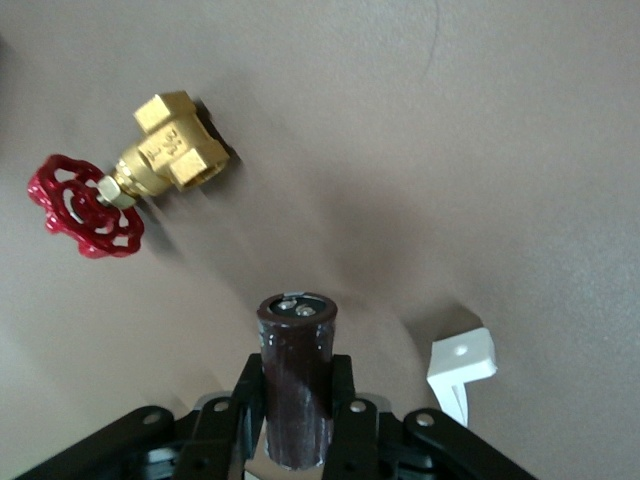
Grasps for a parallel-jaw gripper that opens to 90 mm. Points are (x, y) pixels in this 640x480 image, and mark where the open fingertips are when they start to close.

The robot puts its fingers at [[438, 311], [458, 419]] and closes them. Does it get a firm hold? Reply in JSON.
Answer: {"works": true}

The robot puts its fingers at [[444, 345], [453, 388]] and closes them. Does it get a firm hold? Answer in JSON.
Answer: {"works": false, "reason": "too_narrow"}

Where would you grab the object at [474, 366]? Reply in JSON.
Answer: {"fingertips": [[404, 340], [503, 376]]}

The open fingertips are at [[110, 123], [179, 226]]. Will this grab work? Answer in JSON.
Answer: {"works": true}

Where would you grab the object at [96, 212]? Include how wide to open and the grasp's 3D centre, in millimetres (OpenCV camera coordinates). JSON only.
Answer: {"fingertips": [[109, 140], [164, 221]], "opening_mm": 42, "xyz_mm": [-82, -28, 171]}

